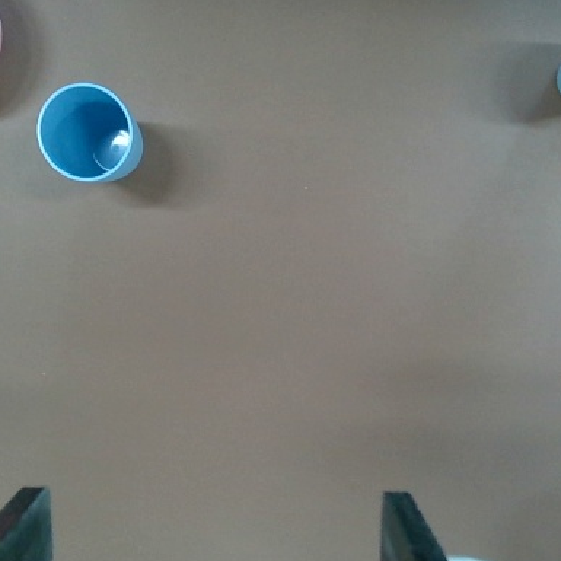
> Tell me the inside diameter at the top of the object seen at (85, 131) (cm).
7.3
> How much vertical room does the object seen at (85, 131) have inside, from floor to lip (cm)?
10.6
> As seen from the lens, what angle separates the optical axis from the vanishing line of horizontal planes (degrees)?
83
